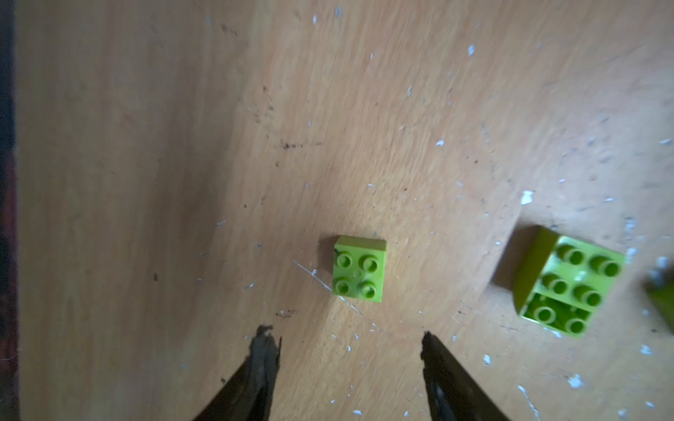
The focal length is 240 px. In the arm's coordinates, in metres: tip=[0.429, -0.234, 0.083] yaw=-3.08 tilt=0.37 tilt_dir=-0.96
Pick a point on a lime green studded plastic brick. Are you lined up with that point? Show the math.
Lime green studded plastic brick: pixel (567, 274)
Where the gripper would land: (362, 286)
Error right in the image: about 0.110 m
Error up in the image: about 0.015 m
Image right, in the arm's axes = (cos(yaw), sin(yaw)) = (cos(-3.08), sin(-3.08)) = (-0.998, -0.062)
Image up, in the arm's axes = (-sin(yaw), cos(yaw)) = (0.062, -0.998)
Move = error right * image right + error up * image up = 0.110 * (-0.998, -0.062) + 0.015 * (0.062, -0.998) = (-0.109, -0.022) m
Goal = tip + move = (0.429, -0.234) + (-0.109, -0.022) = (0.320, -0.256) m
Length of the move = sqrt((-0.109)^2 + (-0.022)^2) = 0.111 m
Lined up (within 0.02 m)? 0.111 >= 0.02, so no
